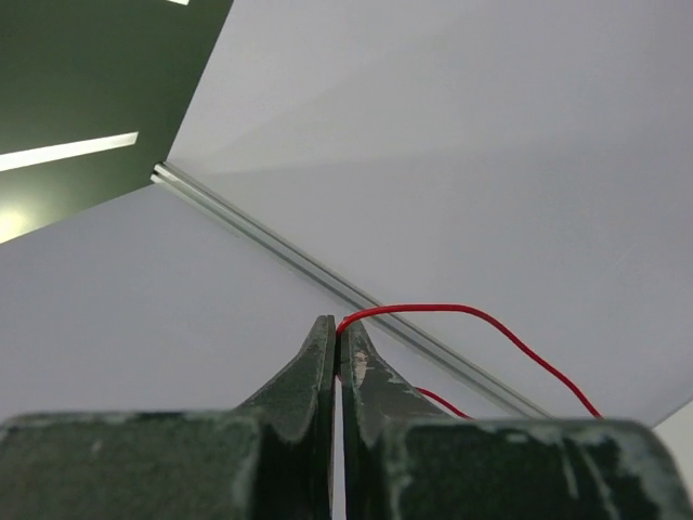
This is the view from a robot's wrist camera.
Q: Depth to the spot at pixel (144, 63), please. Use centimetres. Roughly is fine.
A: 200cm.
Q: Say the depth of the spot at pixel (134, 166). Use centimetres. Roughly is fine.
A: 230cm.
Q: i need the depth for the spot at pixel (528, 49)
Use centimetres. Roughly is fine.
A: 62cm.
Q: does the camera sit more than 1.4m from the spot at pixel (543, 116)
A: No.
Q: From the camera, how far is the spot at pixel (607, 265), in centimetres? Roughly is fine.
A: 70cm.
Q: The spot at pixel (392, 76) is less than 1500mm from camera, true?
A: Yes.
